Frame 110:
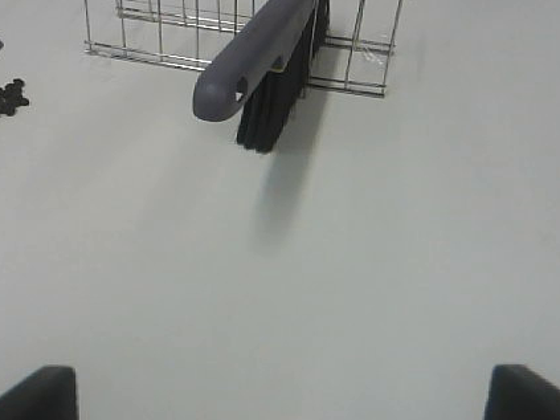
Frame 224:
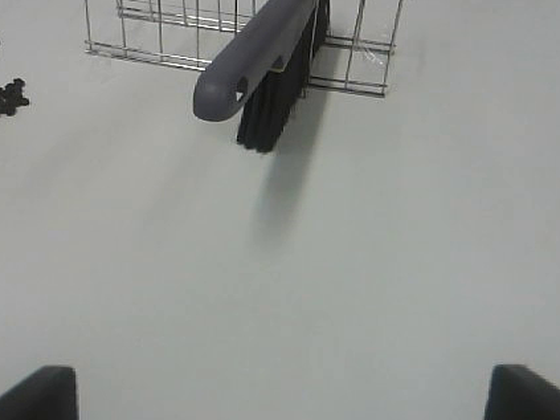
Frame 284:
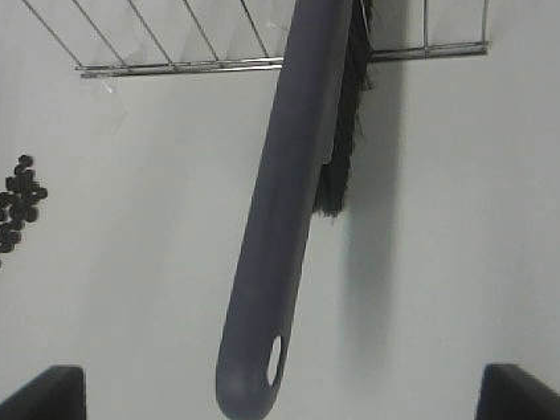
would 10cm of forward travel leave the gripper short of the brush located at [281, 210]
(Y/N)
Y.

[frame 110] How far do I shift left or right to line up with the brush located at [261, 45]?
Left by 0.6cm.

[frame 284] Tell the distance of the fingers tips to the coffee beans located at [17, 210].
42.5cm.

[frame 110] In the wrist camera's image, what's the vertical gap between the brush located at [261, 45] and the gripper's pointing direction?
Up by 3.5cm.

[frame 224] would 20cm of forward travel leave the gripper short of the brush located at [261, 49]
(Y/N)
Y.

